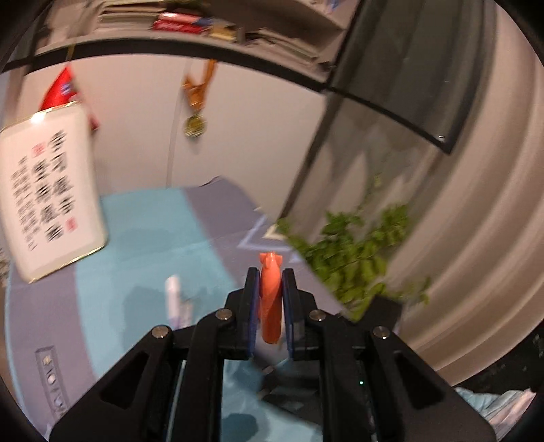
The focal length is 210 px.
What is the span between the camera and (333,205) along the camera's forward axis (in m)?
0.871

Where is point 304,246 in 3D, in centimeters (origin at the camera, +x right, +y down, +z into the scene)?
(11.1, 8.6, 72.8)

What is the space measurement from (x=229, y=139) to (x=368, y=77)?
56.9cm

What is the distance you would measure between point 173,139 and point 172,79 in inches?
7.21

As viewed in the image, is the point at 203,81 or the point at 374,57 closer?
the point at 203,81

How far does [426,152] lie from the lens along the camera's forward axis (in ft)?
1.715

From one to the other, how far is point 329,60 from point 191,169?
670 mm

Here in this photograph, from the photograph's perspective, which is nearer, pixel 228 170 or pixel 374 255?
pixel 374 255

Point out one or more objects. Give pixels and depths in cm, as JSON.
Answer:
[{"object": "blue tablecloth", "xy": [143, 238], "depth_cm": 31.5}, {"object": "orange utility knife", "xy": [269, 301], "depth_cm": 11.3}]

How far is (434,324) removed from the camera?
1.705 ft

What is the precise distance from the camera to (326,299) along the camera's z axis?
352 mm

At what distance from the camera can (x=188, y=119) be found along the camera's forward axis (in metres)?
0.508

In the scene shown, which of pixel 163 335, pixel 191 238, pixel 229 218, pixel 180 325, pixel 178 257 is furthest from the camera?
pixel 229 218

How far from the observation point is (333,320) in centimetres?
7.4

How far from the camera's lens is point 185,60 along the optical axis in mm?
385

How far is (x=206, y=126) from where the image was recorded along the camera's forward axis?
0.559 metres

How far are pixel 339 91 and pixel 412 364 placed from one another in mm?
813

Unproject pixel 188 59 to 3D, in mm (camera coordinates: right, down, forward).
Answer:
(-221, -424, 387)
